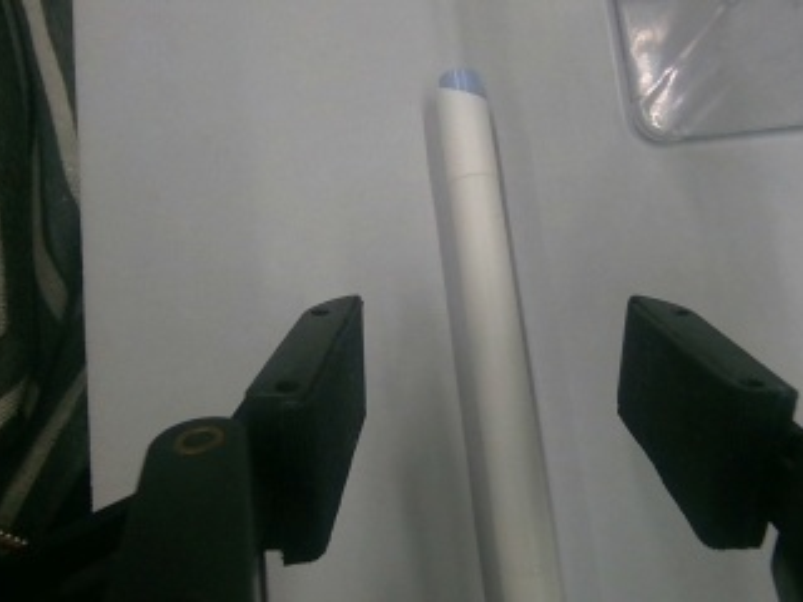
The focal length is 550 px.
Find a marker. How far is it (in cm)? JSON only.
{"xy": [488, 339], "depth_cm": 13.0}
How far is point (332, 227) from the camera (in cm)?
14.1
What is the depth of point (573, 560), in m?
0.133
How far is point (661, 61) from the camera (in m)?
0.150
